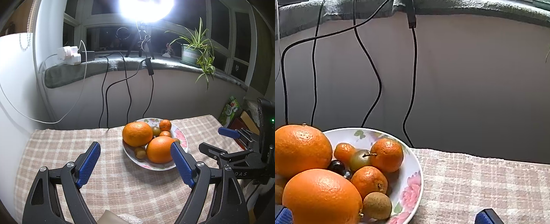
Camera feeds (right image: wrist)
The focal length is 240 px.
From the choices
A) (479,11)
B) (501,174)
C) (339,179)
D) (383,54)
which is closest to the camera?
(339,179)

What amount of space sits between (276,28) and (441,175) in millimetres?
408

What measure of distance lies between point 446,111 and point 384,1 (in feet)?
0.722

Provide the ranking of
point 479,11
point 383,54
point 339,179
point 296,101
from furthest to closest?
point 296,101
point 383,54
point 479,11
point 339,179

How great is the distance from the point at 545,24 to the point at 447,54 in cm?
17.5

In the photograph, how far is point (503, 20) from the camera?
0.332m

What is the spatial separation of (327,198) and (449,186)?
146 millimetres

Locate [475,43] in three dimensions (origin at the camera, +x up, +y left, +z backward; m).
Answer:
(0.112, -0.103, -0.361)

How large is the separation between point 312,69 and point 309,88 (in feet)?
0.158

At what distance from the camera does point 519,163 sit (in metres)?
0.300

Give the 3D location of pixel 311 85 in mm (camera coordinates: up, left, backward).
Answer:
(60, 209, -459)

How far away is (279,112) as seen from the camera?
1.692ft

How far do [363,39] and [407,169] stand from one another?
0.818 ft

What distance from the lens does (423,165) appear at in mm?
293

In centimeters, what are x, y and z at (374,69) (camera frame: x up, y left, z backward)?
(7.7, 6.6, -42.0)

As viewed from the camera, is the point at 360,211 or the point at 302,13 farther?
the point at 302,13

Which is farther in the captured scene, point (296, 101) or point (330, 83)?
point (296, 101)

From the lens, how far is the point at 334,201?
0.170 m

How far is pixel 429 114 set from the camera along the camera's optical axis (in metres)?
0.444

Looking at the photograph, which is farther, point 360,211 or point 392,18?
point 392,18

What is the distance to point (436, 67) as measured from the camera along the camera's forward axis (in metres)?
0.396

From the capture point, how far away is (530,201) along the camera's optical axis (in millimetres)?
241

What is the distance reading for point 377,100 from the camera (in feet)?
1.469
